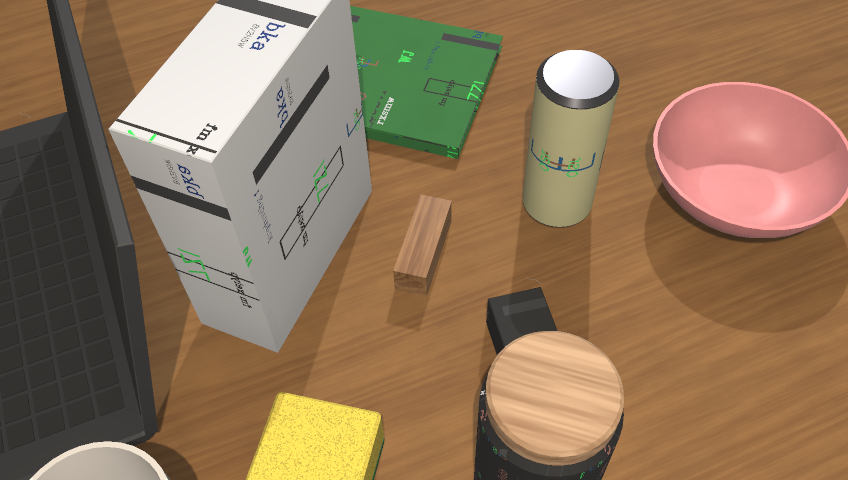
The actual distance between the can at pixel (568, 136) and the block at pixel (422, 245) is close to 13 cm.
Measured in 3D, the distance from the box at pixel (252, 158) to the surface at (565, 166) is 22 cm.
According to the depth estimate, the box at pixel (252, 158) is 46 cm from the camera.
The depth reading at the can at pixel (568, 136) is 55 cm.
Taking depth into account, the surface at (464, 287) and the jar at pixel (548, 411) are 22 cm apart.
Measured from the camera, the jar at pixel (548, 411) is 40 cm away.
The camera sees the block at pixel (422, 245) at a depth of 60 cm.
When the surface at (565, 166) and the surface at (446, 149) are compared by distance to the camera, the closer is the surface at (565, 166).
